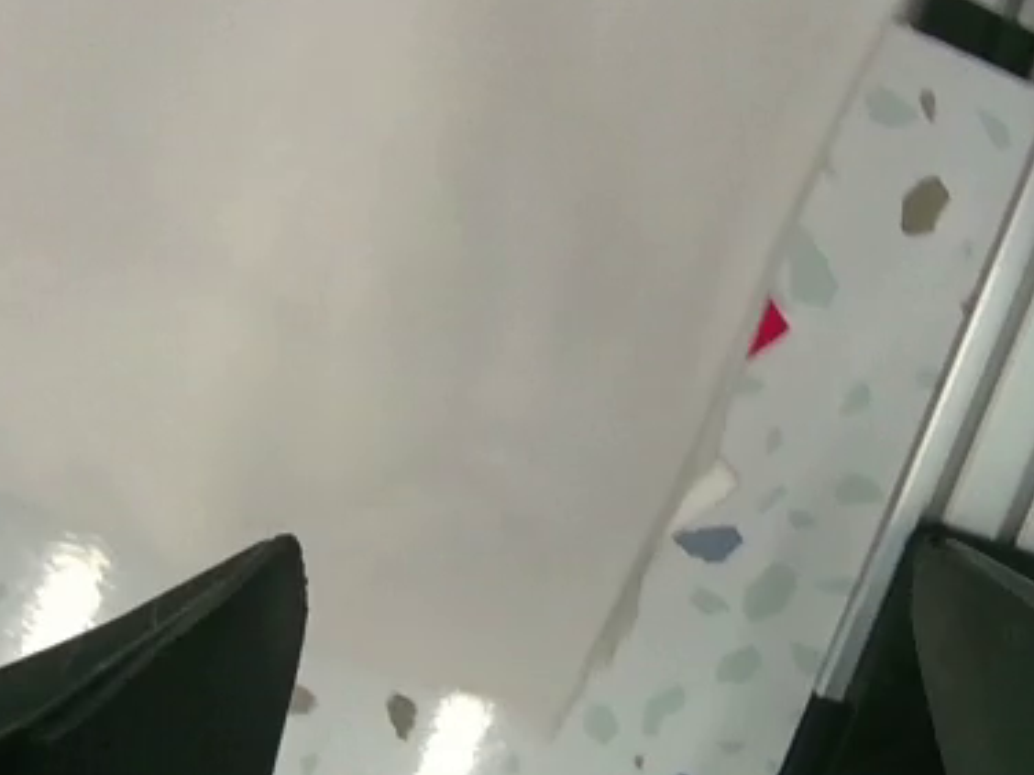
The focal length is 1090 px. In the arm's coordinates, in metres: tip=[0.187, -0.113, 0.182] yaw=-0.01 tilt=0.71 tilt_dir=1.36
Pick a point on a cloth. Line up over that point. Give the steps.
Cloth: at (237, 152)
Where the gripper would land: (513, 402)
Error right in the picture ~ -0.069 m
Error up in the picture ~ 0.066 m
Picture right, in the arm's axes = (cos(yaw), sin(yaw)) = (cos(-0.01), sin(-0.01)) = (1.000, -0.010)
Picture up, in the arm's axes = (-sin(yaw), cos(yaw)) = (0.010, 1.000)
Move = error right * picture right + error up * picture up = -0.069 * (1.000, -0.010) + 0.066 * (0.010, 1.000) = (-0.068, 0.067) m
Target = tip + move = (0.187, -0.113) + (-0.068, 0.067) = (0.119, -0.046) m
Distance to move = sqrt((-0.068)**2 + 0.067**2) = 0.095 m
Lined up before moving (within 0.02 m)? 0.095 >= 0.02, so no
